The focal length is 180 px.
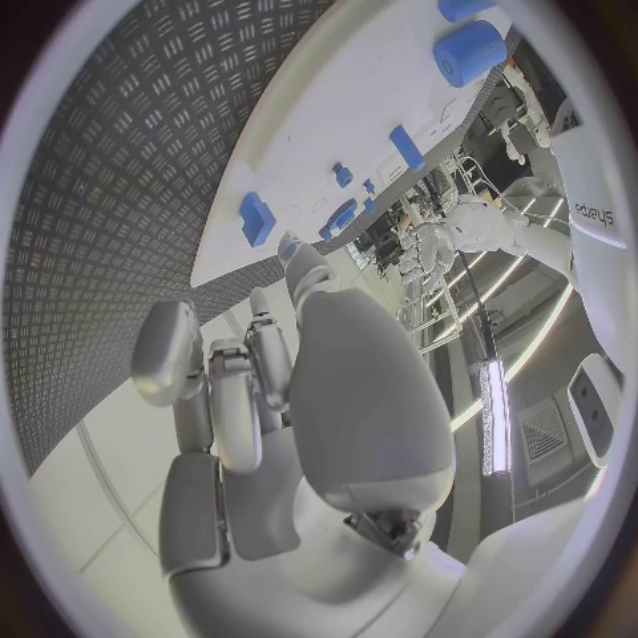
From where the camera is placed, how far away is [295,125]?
0.070 meters

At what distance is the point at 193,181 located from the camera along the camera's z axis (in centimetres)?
7.6

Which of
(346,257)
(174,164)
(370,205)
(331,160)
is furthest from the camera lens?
(346,257)

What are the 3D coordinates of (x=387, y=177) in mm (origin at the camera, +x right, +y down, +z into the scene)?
(131, -201, 266)

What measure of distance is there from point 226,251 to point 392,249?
2.240m

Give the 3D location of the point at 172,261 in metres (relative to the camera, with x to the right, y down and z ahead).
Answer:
(-0.108, -0.036, 0.110)

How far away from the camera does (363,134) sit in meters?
0.108

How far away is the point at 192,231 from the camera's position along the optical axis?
0.106 meters

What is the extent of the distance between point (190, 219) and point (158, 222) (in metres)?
0.023

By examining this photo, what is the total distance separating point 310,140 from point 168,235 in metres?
0.101

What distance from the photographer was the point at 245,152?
0.076 meters

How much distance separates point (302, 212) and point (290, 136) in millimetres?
128

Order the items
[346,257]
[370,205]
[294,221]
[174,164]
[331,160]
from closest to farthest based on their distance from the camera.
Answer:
1. [174,164]
2. [331,160]
3. [294,221]
4. [370,205]
5. [346,257]

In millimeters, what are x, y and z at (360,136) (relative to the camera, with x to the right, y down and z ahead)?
(36, -113, 108)

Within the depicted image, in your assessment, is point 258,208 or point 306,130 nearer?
point 306,130

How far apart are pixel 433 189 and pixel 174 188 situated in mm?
1002

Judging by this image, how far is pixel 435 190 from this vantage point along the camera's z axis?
66.9cm

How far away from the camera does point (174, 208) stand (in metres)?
0.079

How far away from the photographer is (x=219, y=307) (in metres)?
0.284

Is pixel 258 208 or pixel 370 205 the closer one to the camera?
pixel 258 208

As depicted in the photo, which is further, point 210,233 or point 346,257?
point 346,257

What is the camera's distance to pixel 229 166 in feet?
0.274

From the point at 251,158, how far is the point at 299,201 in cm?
9.9
